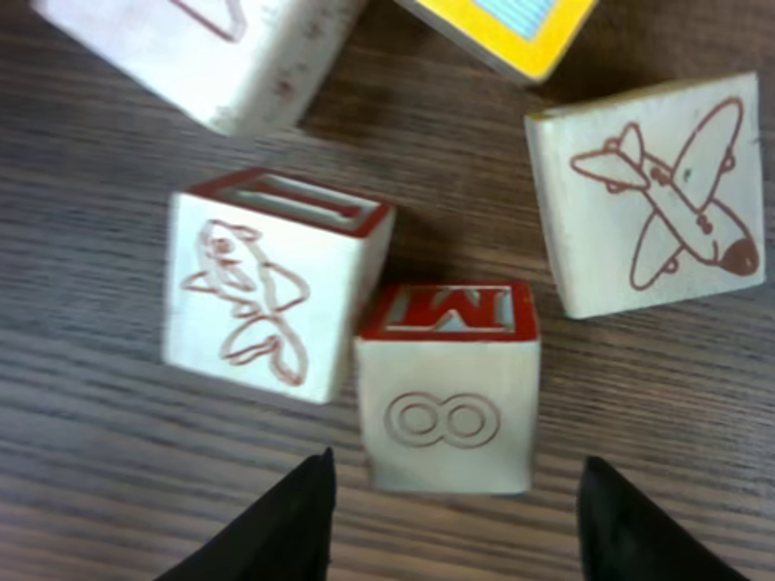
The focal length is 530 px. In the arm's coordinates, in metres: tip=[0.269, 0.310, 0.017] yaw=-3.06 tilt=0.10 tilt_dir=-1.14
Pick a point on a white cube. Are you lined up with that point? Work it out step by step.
White cube: at (280, 239)
Where the gripper would land: (455, 481)
Offset right in the picture ≈ -0.026 m
Offset up in the picture ≈ 0.044 m
Picture right, in the arm's axes = (cos(yaw), sin(yaw)) = (cos(-3.06), sin(-3.06)) = (-0.997, -0.082)
Picture up, in the arm's axes = (-sin(yaw), cos(yaw)) = (0.082, -0.997)
Move = offset right × picture right + offset up × picture up = -0.026 × (-0.997, -0.082) + 0.044 × (0.082, -0.997) = (0.030, -0.042) m
Goal = tip + move = (0.269, 0.310) + (0.030, -0.042) = (0.299, 0.268) m
Distance to move = √(0.030² + (-0.042)²) = 0.052 m
Lined up (within 0.02 m)? 0.052 ≥ 0.02, so no
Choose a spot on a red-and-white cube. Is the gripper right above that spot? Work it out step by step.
Red-and-white cube: at (449, 339)
Where the gripper would land: (455, 481)
Offset right in the picture ≈ -0.001 m
Offset up in the picture ≈ 0.029 m
Picture right, in the arm's axes = (cos(yaw), sin(yaw)) = (cos(-3.06), sin(-3.06)) = (-0.997, -0.082)
Picture up, in the arm's axes = (-sin(yaw), cos(yaw)) = (0.082, -0.997)
Move = offset right × picture right + offset up × picture up = -0.001 × (-0.997, -0.082) + 0.029 × (0.082, -0.997) = (0.003, -0.029) m
Goal = tip + move = (0.269, 0.310) + (0.003, -0.029) = (0.272, 0.281) m
Distance to move = √(0.003² + (-0.029)²) = 0.029 m
Lined up (within 0.02 m)? 0.029 ≥ 0.02, so no
